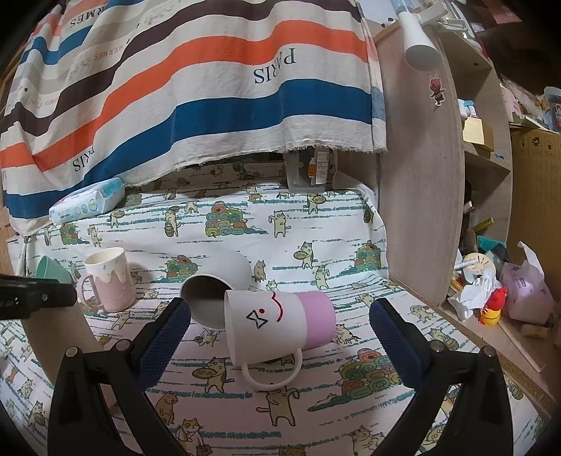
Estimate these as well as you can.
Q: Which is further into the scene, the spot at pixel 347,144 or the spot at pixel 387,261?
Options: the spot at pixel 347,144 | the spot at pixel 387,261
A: the spot at pixel 387,261
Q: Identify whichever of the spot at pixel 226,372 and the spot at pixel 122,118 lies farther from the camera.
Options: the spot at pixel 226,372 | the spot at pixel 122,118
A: the spot at pixel 122,118
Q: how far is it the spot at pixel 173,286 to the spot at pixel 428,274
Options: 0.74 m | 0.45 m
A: 0.45 m
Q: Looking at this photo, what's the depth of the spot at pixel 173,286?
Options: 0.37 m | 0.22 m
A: 0.37 m
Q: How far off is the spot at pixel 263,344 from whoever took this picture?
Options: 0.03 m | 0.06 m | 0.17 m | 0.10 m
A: 0.17 m
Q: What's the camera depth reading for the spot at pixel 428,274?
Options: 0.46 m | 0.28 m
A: 0.28 m
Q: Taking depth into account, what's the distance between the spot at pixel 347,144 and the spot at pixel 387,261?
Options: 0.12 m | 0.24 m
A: 0.24 m
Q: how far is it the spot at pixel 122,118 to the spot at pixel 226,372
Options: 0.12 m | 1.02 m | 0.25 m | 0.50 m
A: 0.50 m
